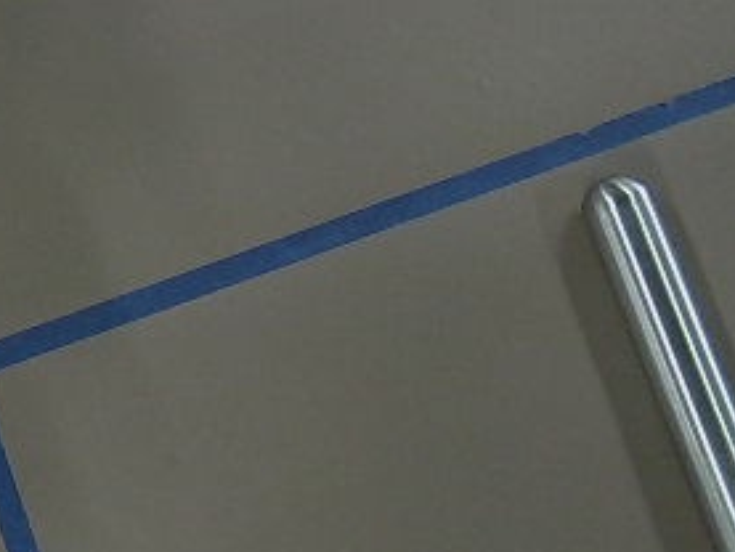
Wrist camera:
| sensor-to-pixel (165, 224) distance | 42.8 centimeters |
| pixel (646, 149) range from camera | 45.9 centimeters |
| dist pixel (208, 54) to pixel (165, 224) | 6.3 centimeters |
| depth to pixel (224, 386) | 42.6 centimeters |
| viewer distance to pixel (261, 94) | 43.8 centimeters |
